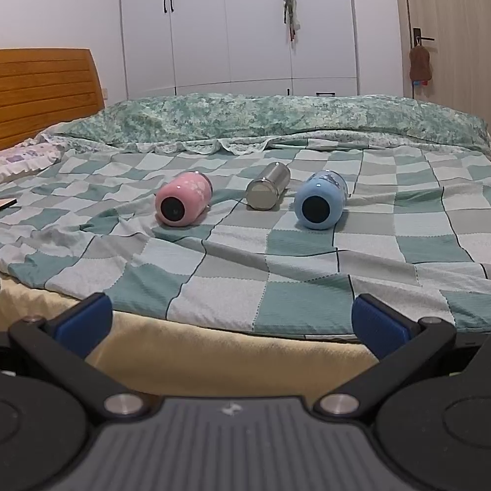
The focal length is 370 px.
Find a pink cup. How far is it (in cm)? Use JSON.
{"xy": [182, 197], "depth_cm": 60.9}
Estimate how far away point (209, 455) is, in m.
0.044
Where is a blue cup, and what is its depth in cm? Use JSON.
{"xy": [320, 199], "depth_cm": 55.8}
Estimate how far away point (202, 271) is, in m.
0.465
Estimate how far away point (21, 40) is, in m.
1.613
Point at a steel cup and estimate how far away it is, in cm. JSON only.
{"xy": [267, 186], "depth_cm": 68.4}
